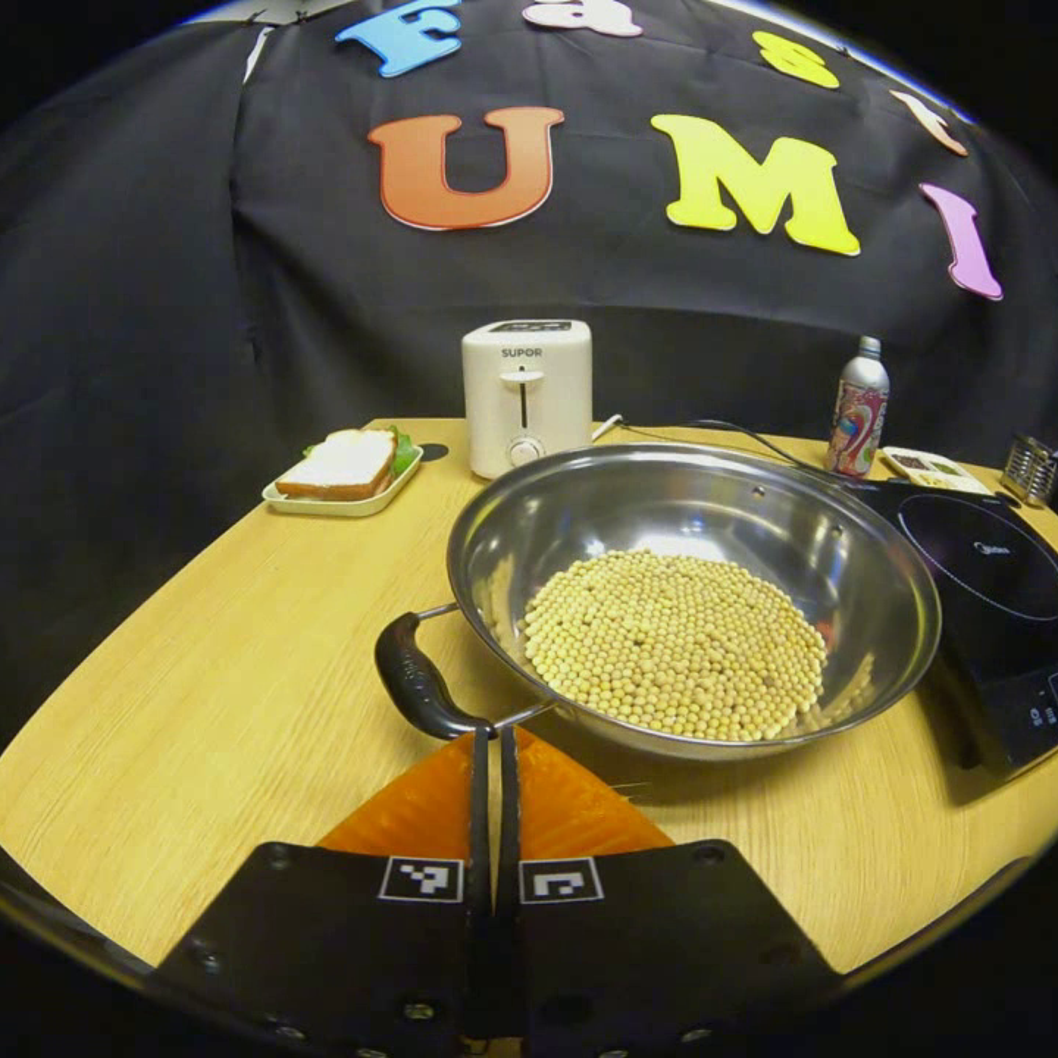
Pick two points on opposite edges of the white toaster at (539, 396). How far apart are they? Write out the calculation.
Real span ≈ 11.2 cm
Edge pixels: (464, 401), (590, 394)
Span in pixels = √((590 − 464)² + (401 − 394)²) = 126 px
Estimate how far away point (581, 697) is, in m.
0.219
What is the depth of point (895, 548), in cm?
20.8
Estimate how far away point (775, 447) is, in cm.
51.2
